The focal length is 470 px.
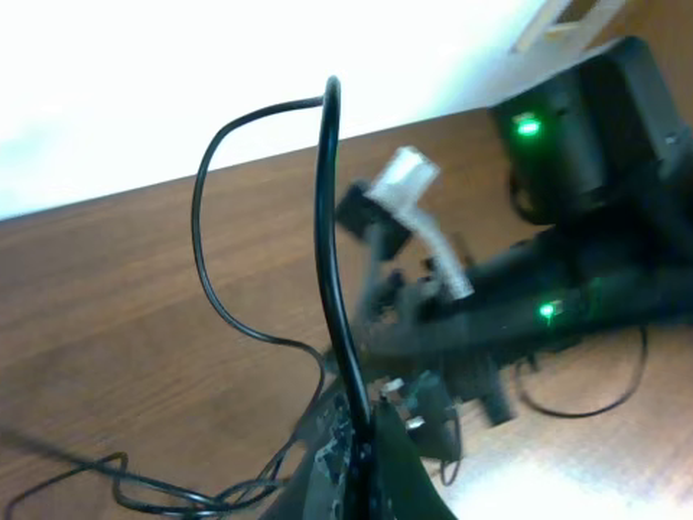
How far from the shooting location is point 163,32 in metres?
0.397

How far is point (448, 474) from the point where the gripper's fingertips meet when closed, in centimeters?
47.8

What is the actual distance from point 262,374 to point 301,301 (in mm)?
98

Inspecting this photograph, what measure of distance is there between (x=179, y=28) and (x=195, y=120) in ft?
0.392

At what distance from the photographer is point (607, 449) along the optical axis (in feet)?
1.950

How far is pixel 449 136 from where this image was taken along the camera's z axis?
0.781m

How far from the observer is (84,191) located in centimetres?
52.0

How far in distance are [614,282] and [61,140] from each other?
0.468 meters

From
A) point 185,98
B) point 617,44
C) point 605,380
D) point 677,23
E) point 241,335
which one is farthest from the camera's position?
point 677,23

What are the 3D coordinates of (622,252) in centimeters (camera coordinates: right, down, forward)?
(12.4, -0.4, 20.3)

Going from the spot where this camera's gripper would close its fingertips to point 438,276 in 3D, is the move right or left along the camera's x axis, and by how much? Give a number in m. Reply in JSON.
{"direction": "right", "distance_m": 0.041}

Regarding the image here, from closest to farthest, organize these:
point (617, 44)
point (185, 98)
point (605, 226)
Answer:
point (617, 44), point (605, 226), point (185, 98)

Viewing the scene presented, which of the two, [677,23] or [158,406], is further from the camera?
[677,23]

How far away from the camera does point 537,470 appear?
0.550 m

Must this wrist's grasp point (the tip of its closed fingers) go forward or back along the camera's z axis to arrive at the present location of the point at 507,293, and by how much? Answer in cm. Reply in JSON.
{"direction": "forward", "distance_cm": 12.5}

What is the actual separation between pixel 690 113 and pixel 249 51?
0.704m

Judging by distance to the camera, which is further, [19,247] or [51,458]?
[19,247]

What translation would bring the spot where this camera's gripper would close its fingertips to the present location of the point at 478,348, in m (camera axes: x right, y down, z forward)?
(0.056, 0.006, 0.114)

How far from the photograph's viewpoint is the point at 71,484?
40.9 centimetres

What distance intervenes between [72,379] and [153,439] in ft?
0.308

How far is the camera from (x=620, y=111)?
18.6 centimetres

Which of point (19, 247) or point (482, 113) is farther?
point (482, 113)

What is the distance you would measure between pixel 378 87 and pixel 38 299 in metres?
0.463

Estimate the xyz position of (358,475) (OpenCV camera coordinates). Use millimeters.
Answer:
(2, 31, 67)

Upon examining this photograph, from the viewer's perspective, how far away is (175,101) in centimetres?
47.1

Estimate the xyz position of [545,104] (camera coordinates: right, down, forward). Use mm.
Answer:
(86, -67, 198)

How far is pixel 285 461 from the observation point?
0.469 metres
